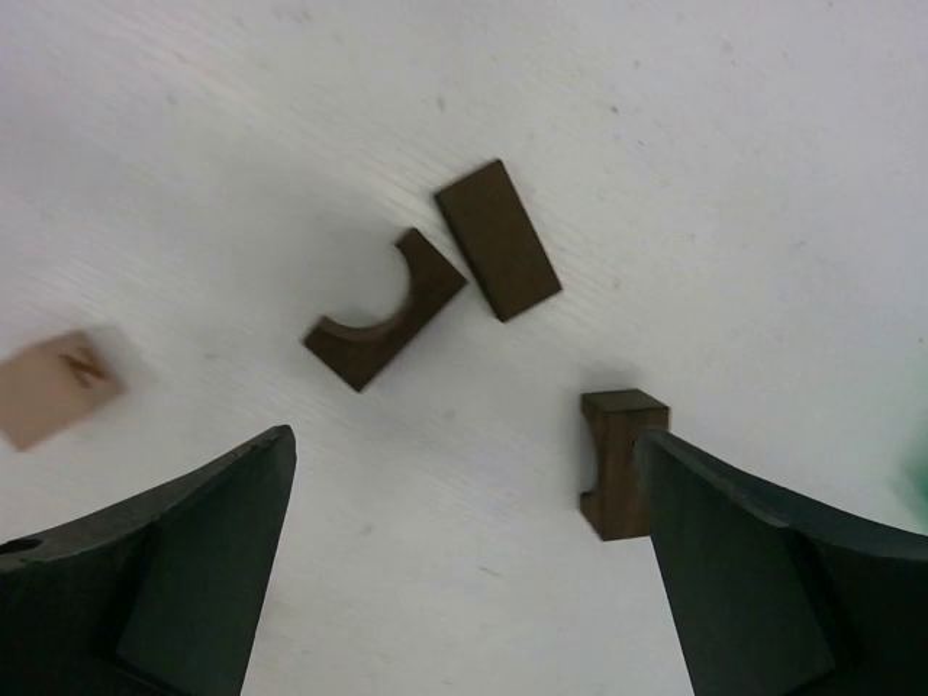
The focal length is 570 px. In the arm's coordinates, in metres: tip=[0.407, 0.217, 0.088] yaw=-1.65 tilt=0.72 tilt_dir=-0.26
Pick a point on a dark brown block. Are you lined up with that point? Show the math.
Dark brown block: pixel (482, 209)
Spot straight below the gripper: (436, 360)
Offset right in the picture: about 0.016 m
Offset up in the picture: about 0.061 m
Picture right, in the arm's axes = (cos(yaw), sin(yaw)) = (cos(-1.65), sin(-1.65)) = (-0.079, -0.997)
Picture up, in the arm's axes = (-sin(yaw), cos(yaw)) = (0.997, -0.079)
Move = offset right * picture right + offset up * picture up = 0.016 * (-0.079, -0.997) + 0.061 * (0.997, -0.079) = (0.060, -0.021) m
Goal = tip + move = (0.407, 0.217) + (0.060, -0.021) = (0.467, 0.196) m
Length of the move = sqrt(0.060^2 + (-0.021)^2) = 0.064 m
Lined up (within 0.02 m)? 0.064 >= 0.02, so no
